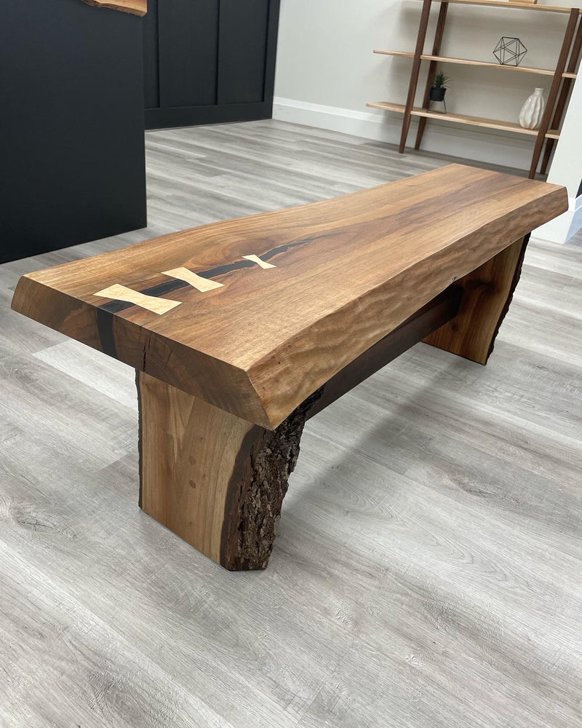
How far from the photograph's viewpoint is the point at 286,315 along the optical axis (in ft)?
2.62

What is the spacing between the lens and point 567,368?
1.78m

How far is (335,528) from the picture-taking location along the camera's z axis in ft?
3.67

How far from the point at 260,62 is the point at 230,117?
513 millimetres

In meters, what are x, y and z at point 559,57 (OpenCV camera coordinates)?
(1.67, -1.91, 3.78)

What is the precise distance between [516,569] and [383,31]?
441 cm

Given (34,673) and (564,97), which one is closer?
(34,673)

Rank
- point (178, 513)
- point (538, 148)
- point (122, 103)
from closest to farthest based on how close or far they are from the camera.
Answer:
point (178, 513), point (122, 103), point (538, 148)

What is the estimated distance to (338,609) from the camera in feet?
3.17

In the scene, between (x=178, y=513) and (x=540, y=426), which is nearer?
(x=178, y=513)

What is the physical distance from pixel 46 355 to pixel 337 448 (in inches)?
31.5

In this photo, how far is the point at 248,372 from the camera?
66cm

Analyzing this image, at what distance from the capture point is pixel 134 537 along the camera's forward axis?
1064 millimetres

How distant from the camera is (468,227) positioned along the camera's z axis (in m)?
1.22

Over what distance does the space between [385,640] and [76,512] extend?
58cm

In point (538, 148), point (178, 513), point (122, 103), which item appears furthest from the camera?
point (538, 148)

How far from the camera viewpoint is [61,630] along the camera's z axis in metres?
0.89

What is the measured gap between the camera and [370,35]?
455cm

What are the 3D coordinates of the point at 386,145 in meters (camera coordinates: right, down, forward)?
(0.73, -1.67, 4.64)

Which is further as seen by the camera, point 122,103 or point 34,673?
point 122,103

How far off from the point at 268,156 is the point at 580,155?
6.15 ft

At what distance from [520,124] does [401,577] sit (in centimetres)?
376

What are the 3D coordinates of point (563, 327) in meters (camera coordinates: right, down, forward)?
(0.92, -0.12, 2.04)
